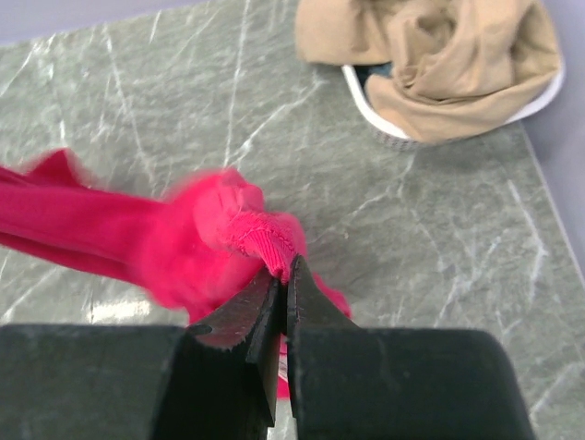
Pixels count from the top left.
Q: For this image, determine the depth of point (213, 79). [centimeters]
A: Looks like 54 cm.
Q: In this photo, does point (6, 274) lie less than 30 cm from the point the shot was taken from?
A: Nope.
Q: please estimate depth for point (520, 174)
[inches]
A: It's about 18 in away.
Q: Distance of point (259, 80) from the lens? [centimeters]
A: Roughly 53 cm.
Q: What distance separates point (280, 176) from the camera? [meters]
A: About 0.49 m.
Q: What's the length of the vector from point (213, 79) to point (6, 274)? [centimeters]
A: Looks like 39 cm.
